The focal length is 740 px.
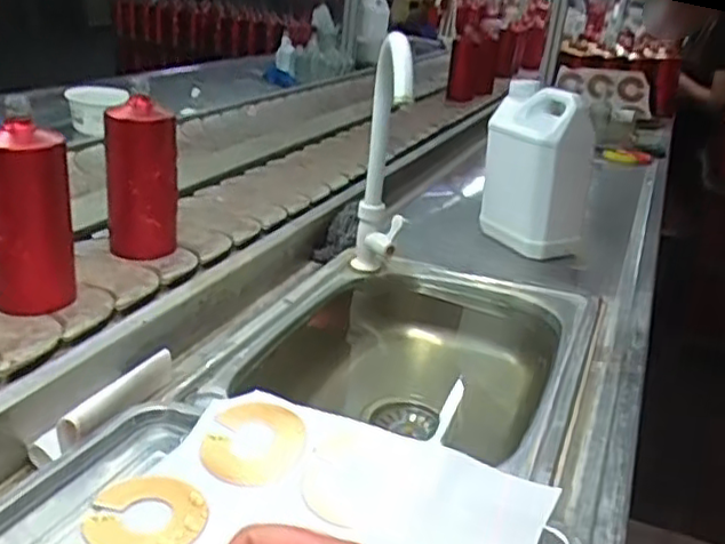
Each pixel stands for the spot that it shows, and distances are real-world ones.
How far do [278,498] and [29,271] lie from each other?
38.2cm

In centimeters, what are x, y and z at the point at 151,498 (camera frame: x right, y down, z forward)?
(-15.3, 16.5, 53.8)

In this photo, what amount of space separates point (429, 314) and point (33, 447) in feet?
1.822

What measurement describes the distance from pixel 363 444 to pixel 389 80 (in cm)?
48.9

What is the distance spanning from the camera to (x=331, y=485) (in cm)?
56.7

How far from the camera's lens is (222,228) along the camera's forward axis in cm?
104.7

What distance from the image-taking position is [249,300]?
3.118 ft

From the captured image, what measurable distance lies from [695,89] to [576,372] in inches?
75.55

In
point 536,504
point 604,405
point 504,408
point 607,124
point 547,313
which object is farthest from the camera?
point 607,124

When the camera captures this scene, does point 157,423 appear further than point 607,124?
No

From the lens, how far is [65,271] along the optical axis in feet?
2.583

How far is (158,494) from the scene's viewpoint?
0.545m

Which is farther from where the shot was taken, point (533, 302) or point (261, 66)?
point (261, 66)

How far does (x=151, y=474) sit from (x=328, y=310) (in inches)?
16.20

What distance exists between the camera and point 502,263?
1.141 m

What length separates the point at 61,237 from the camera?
0.777m

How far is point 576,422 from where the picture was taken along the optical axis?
66.5cm

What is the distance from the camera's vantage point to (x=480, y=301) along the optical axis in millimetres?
973

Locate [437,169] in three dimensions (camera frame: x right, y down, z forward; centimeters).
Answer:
(15.8, -21.6, 156.7)

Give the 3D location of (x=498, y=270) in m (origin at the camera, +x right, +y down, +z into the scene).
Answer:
(0.210, -0.003, 1.150)

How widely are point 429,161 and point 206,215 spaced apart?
60.7cm

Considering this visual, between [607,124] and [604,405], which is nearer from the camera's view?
[604,405]

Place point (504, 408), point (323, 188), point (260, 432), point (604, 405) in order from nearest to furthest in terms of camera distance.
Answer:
point (260, 432) → point (604, 405) → point (504, 408) → point (323, 188)
